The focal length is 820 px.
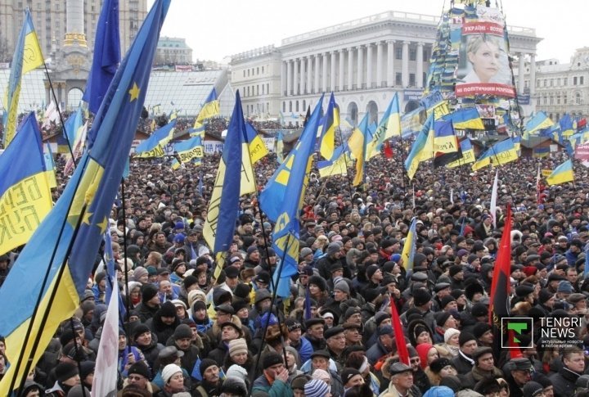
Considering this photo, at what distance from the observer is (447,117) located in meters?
25.7

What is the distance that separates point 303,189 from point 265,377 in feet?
7.49

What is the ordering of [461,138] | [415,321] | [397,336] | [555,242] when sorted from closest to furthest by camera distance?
[397,336] → [415,321] → [555,242] → [461,138]

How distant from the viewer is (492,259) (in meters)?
9.66

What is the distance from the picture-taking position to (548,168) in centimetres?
2805

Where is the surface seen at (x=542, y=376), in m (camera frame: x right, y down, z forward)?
(1.59, 1.14, 5.23)

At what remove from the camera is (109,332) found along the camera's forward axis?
165 inches

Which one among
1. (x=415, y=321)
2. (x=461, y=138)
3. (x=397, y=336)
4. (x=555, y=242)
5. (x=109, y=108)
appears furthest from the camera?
(x=461, y=138)

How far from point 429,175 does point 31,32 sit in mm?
17309

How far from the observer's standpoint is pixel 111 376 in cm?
418

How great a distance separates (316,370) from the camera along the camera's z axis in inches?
198

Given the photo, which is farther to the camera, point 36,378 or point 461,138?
point 461,138

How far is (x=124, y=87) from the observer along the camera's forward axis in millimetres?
4254

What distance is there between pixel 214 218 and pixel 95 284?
1724mm

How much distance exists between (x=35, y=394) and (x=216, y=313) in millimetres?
2187

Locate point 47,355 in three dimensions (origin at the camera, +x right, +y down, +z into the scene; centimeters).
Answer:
(-167, 106, 552)

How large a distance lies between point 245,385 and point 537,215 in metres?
10.6

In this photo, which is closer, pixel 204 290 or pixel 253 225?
pixel 204 290

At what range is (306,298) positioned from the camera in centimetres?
743

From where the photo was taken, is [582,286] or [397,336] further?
[582,286]

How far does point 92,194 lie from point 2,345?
203 cm

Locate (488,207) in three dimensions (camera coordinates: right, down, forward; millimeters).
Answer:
(4029, 187, 16922)

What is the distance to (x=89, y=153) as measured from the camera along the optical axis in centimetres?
415
